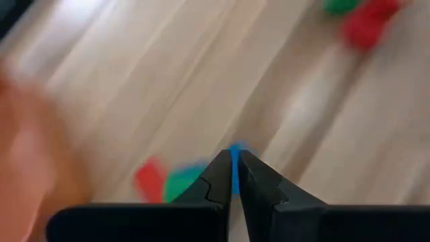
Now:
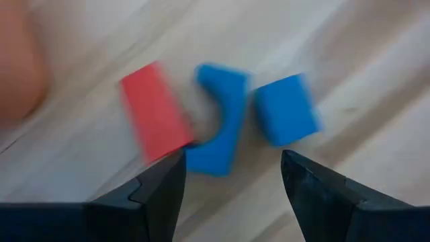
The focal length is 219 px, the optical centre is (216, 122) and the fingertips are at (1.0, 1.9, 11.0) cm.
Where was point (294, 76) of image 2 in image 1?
[232, 146]
